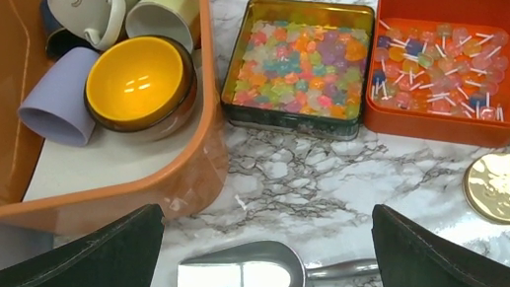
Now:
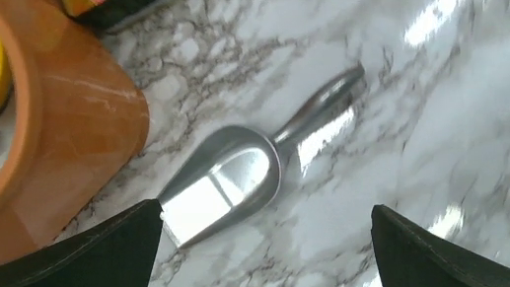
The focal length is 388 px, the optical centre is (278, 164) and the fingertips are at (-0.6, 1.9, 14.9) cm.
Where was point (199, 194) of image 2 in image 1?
[220, 276]
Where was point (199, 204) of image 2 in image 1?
[215, 283]
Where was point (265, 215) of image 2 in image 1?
out of view
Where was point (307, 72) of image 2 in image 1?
[353, 239]
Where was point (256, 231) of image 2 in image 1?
out of view
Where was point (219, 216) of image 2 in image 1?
out of view
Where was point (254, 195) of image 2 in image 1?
out of view
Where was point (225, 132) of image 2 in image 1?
[274, 244]
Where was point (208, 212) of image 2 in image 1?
out of view
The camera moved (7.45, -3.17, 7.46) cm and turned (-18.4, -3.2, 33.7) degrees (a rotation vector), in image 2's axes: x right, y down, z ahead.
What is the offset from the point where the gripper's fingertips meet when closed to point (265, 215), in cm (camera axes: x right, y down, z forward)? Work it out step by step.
Match in image 1: out of view, so can't triangulate
Depth by eye ≈ 37.5 cm
Right of the camera = (x - centre x) * depth / focal length = (265 - 278) * 37.5 / 388 = -1.3 cm
Down from the camera = (y - centre y) * depth / focal length = (215 - 164) * 37.5 / 388 = 4.9 cm
Offset = (right, down, depth) - fingertips = (-1.3, 4.9, 37.5) - (-0.6, 1.9, 14.9) = (-0.7, 3.0, 22.6) cm
Between the fingers? no
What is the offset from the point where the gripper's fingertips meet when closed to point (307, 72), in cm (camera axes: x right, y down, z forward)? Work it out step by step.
Match in image 1: (353, 239)
Lens distortion: small
With the camera's turn undone = (353, 239) rotated by (18.4, 3.2, -33.7) degrees = (369, 58)
Shift in x = 369 - 307 = 62 px
Pixels from centre = 369 - 278 = 91 px
Depth = (focal length * move right - pixels from centre * move ahead) / shift = (388 * 7.45 - 91 * 7.46) / 62 = (2890.6 - 678.86) / 62 = 2211.74 / 62 = 35.7 cm
Right of the camera = (x - centre x) * depth / focal length = (307 - 278) * 35.7 / 388 = 2.7 cm
Down from the camera = (y - centre y) * depth / focal length = (72 - 164) * 35.7 / 388 = -8.5 cm
Offset = (right, down, depth) - fingertips = (2.7, -8.5, 35.7) - (-0.6, 1.9, 14.9) = (3.3, -10.4, 20.8) cm
Between the fingers? no
